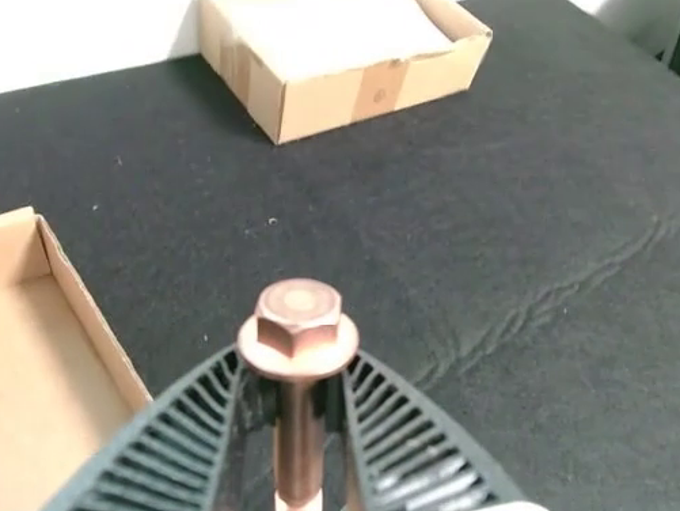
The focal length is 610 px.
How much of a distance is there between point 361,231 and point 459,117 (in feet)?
0.50

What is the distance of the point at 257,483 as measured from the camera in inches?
10.76

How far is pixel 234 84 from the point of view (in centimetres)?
47.2

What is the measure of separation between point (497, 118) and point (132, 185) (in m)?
0.28

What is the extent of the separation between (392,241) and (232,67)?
0.20m

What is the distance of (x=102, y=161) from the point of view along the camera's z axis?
412 mm

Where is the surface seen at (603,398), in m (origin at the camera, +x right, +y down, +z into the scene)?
(0.136, 0.074, 0.312)

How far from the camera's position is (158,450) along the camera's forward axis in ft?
0.30

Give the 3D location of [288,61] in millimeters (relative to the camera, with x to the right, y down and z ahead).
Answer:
(-37, -138, 440)

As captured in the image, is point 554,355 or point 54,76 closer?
point 554,355

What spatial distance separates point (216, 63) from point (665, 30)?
64.5cm

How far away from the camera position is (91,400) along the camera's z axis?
0.964 ft

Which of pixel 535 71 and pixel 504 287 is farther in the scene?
pixel 535 71

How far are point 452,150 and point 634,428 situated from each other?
0.23 m

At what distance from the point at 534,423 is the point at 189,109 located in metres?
0.32

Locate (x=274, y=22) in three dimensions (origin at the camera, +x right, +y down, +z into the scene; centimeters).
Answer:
(-5.0, -17.8, 47.4)

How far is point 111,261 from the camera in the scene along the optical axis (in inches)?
13.93

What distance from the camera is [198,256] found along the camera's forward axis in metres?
0.36

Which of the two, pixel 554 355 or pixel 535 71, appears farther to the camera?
pixel 535 71

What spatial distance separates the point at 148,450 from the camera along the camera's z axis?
0.09m

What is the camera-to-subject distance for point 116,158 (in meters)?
0.41
